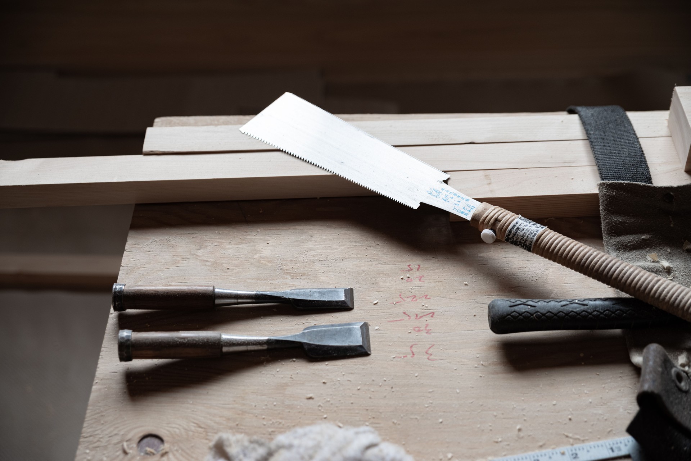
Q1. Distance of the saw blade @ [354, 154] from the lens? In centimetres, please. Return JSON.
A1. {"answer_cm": 78.1}

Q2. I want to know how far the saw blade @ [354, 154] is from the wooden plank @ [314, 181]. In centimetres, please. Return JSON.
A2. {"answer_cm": 4.9}

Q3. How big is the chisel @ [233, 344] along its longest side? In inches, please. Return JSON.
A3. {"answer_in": 8.8}

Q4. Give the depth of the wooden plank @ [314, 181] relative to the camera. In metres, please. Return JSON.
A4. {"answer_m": 0.776}

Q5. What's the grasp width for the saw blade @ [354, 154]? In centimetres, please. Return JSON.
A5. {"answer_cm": 5.2}

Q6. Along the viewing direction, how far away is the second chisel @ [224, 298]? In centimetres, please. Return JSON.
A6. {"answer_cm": 70.1}

